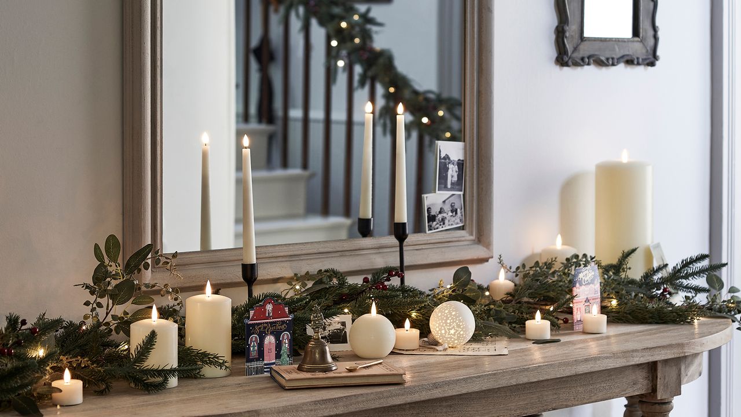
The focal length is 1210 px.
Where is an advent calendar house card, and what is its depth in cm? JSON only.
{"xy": [268, 337], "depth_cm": 207.3}
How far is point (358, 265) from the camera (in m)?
2.40
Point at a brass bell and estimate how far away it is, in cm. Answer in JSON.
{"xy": [317, 348], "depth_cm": 200.3}
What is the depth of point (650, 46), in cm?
279.5
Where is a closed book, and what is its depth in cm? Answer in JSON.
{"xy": [337, 376], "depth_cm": 197.3}
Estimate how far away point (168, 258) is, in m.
2.16
